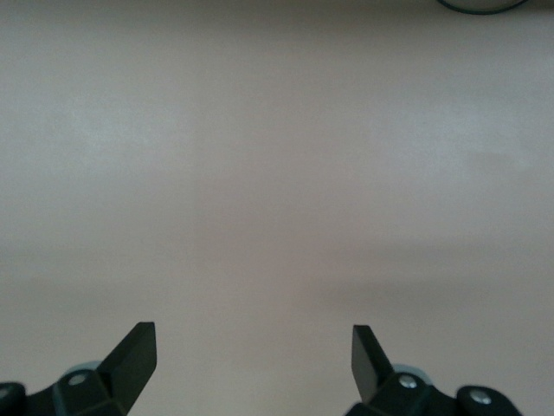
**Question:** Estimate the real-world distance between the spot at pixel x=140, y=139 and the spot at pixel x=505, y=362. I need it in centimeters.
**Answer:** 76.4 cm

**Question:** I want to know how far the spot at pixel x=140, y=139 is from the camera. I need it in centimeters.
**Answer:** 54.7 cm

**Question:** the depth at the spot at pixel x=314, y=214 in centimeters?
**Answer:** 57.4 cm

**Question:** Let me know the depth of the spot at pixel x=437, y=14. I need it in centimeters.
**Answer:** 55.1 cm

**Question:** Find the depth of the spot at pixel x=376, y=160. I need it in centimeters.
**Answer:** 57.0 cm

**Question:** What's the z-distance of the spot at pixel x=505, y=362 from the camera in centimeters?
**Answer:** 61.5 cm

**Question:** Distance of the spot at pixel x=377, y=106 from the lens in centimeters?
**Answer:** 56.1 cm

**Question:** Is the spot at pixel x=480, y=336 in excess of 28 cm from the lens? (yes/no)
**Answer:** yes

